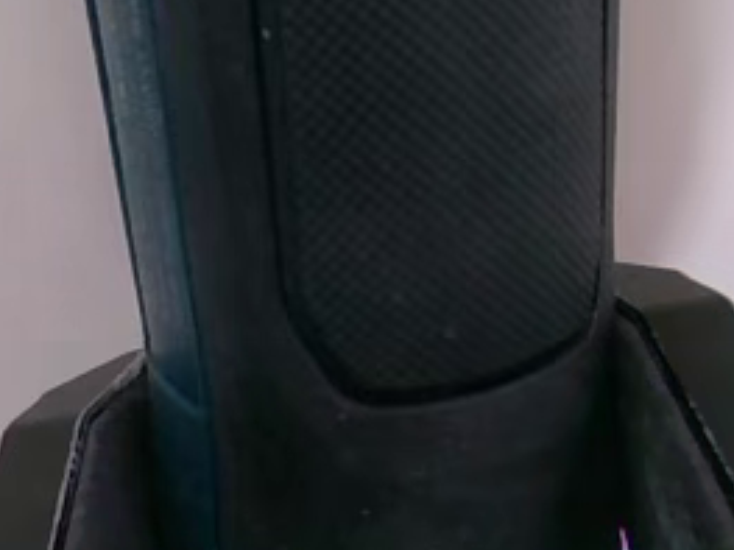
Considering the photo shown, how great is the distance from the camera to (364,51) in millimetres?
65

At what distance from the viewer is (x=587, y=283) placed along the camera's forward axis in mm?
77

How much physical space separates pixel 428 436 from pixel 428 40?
26mm

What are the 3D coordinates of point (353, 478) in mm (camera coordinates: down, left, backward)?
(14, 1, -74)

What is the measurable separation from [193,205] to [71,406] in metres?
0.019

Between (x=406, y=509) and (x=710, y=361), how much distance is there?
23mm

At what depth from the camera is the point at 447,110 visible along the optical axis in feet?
0.223

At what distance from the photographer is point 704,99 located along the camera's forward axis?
4.11 inches

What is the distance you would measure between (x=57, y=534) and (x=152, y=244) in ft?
0.065

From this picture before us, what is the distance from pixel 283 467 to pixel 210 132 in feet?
0.077

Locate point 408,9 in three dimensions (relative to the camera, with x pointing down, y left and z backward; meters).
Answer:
(-0.016, -0.002, -0.065)

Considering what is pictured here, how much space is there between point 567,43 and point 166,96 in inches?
1.01

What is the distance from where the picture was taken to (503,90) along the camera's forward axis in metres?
0.069

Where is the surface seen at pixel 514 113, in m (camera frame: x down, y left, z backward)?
(-0.010, -0.009, -0.070)

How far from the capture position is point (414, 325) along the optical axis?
72 mm

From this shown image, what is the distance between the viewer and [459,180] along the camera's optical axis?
0.069 m

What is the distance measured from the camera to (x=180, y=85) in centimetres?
6.6

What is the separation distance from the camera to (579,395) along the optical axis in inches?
3.09
